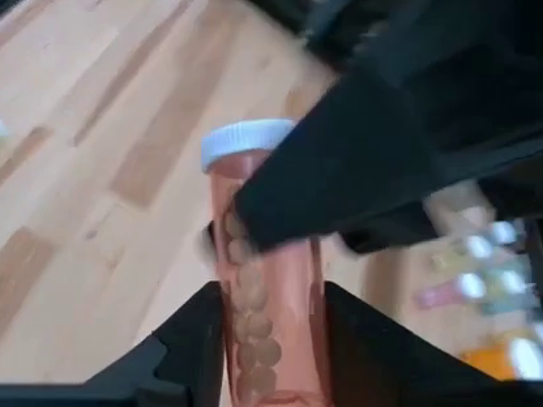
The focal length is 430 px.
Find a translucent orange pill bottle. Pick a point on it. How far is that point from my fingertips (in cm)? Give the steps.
Where the fingertips would meet: at (268, 298), depth ≈ 10.9 cm
Translucent orange pill bottle: at (272, 282), depth ≈ 8.9 cm
Forward = object depth - fingertip depth = 8.9 - 10.9 = -2.0 cm
Right of the fingertips ≈ -0.1 cm
Down from the fingertips ≈ -0.7 cm
Distance = sqrt(forward^2 + right^2 + down^2) = sqrt((-2.0)^2 + (-0.1)^2 + (-0.7)^2) = 2.1 cm
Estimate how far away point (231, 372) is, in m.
0.092
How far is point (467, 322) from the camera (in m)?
0.493
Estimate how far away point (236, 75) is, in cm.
56.4
